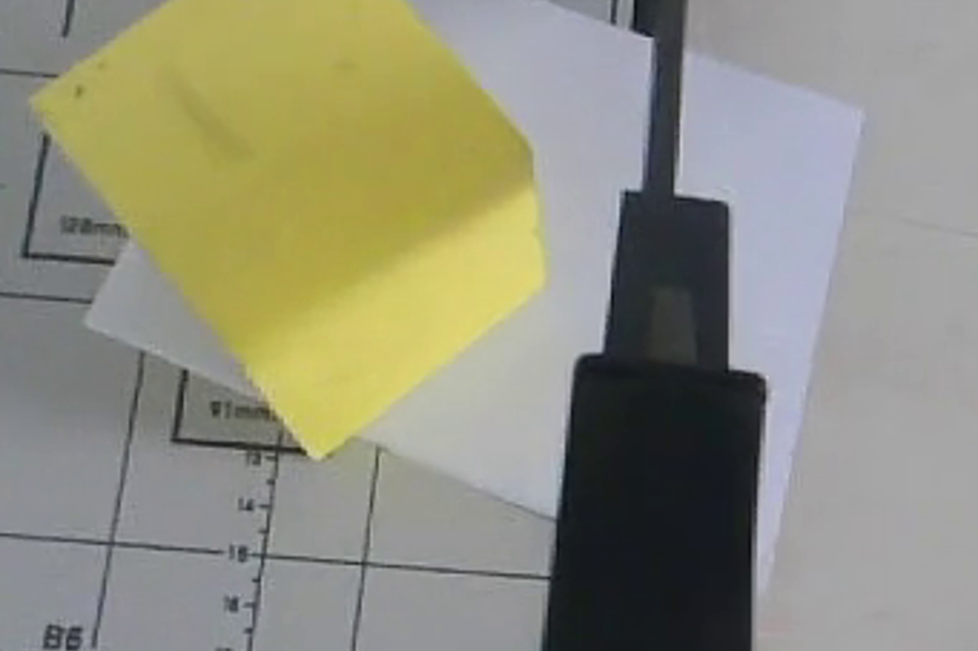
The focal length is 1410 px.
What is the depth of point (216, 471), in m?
0.279
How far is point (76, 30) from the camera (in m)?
0.300
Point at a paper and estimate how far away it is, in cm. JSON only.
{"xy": [305, 156], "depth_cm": 22.7}
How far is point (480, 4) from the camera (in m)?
0.301
